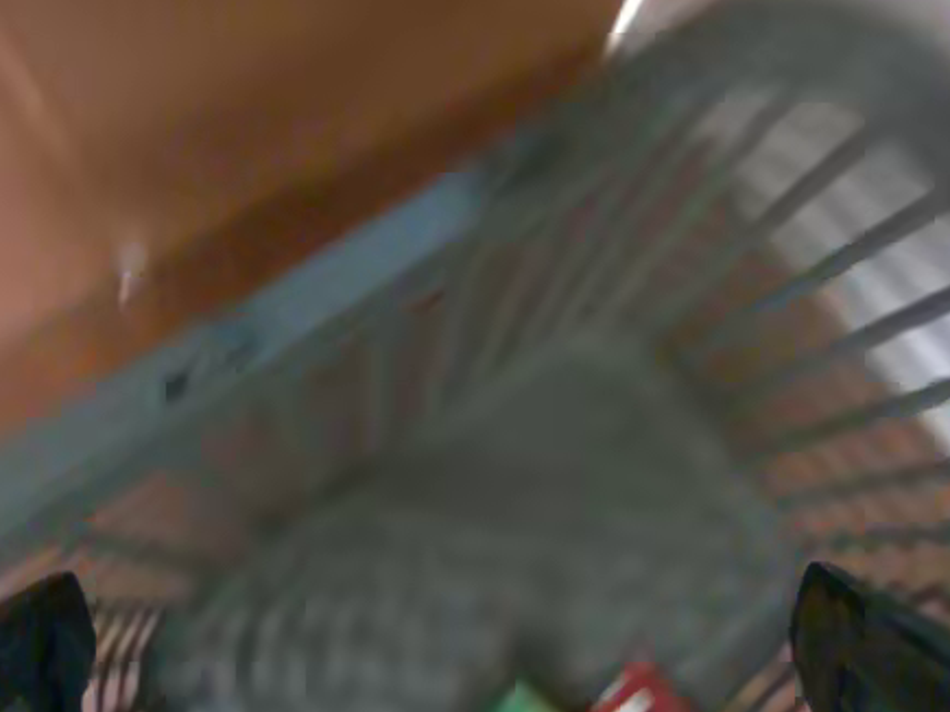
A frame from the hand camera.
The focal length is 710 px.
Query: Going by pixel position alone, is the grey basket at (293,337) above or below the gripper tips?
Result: The grey basket at (293,337) appears above the gripper tips in the image.
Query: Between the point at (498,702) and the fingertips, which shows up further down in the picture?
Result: In the picture, the point at (498,702) appears further down.
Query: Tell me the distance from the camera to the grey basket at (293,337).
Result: Somewhere near 0.19 metres.
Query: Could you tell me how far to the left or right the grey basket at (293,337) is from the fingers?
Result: 0.04 metres left to line up with the grey basket at (293,337).
